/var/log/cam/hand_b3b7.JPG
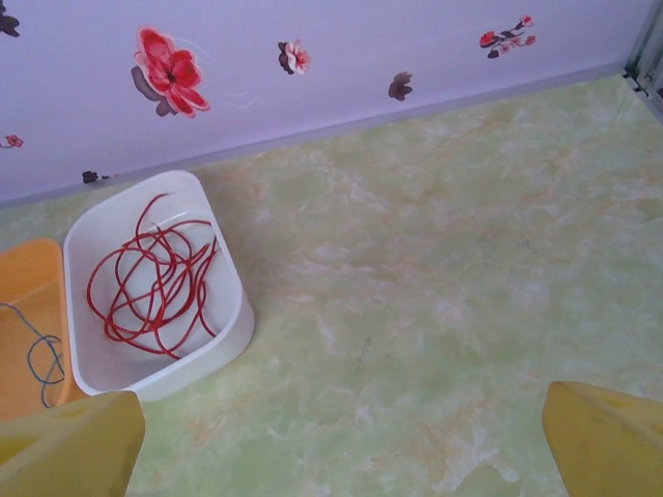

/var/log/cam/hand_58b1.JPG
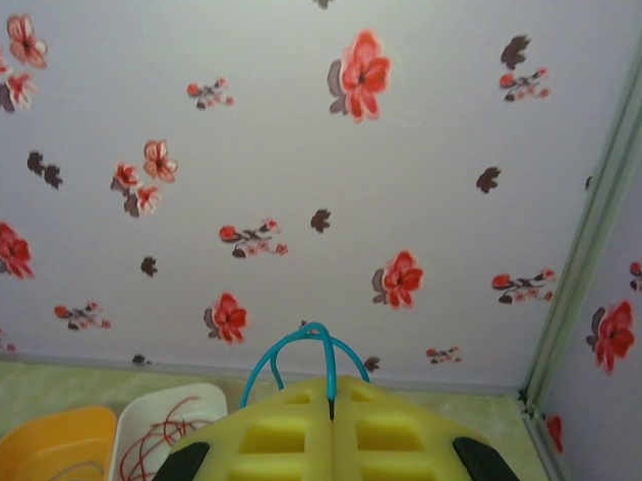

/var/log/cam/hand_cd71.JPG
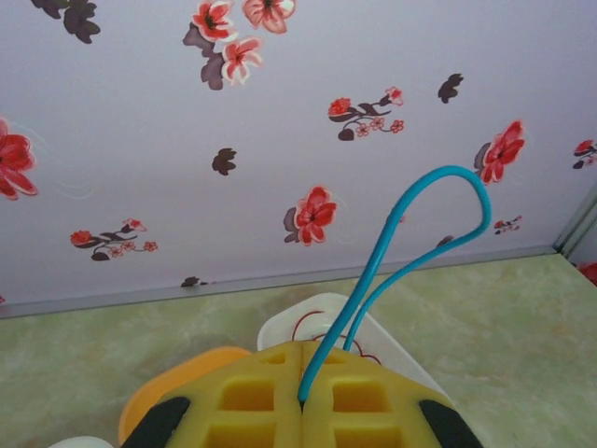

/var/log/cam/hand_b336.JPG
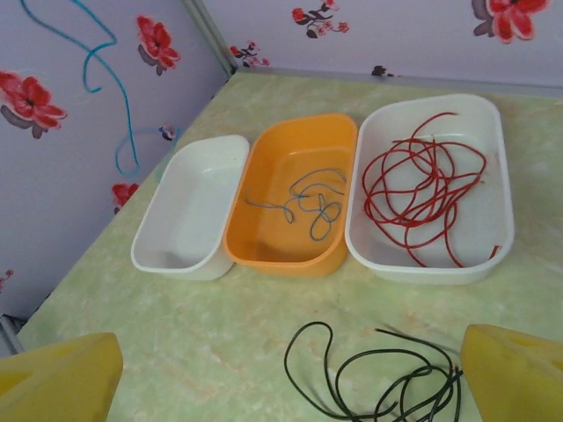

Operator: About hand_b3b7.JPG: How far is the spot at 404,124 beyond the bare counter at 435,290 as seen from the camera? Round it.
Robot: From the viewpoint, the spot at 404,124 is farther than the bare counter at 435,290 by approximately 14 centimetres.
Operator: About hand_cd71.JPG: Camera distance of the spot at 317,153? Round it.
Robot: Measured from the camera, the spot at 317,153 is 53 centimetres away.
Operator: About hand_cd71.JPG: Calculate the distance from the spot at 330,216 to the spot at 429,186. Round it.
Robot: The spot at 330,216 and the spot at 429,186 sit about 18 centimetres from each other.
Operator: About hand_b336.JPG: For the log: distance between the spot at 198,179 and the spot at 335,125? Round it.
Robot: The distance separating the spot at 198,179 and the spot at 335,125 is roughly 28 centimetres.
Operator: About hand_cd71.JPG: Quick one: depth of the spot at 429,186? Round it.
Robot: The scene depth at the spot at 429,186 is 62 centimetres.
